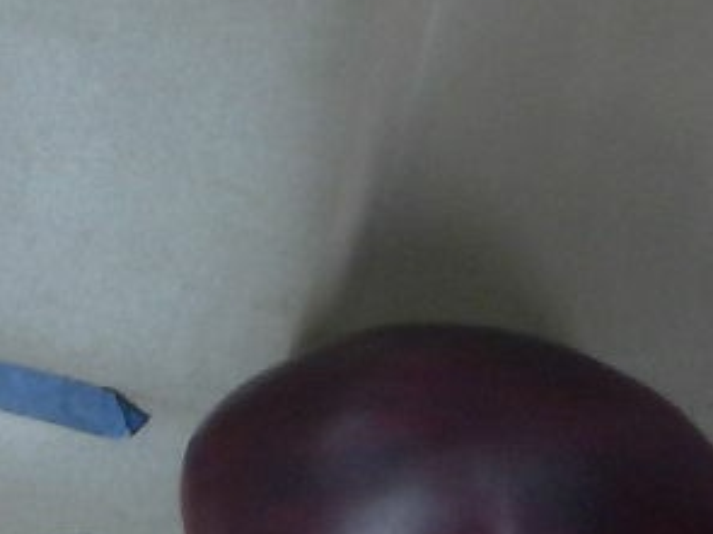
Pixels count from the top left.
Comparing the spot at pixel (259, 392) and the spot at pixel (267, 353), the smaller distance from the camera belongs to the spot at pixel (259, 392).
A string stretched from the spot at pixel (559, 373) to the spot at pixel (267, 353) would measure 2.5 inches.
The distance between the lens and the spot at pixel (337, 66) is 7.2 inches.
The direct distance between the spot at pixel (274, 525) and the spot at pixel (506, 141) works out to 2.9 inches.
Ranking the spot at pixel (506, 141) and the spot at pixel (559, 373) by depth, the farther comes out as the spot at pixel (506, 141).
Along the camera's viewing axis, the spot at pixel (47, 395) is 8.4 inches out.
